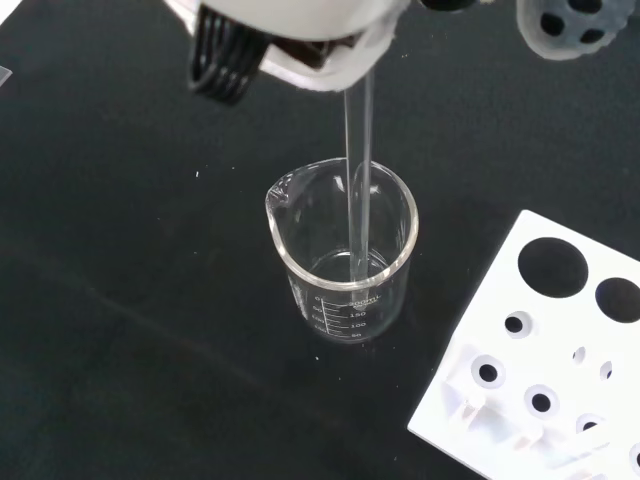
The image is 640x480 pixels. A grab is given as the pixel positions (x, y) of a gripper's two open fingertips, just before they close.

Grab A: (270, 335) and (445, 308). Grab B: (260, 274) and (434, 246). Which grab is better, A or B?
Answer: B

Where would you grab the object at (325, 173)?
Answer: [[253, 254], [433, 240]]

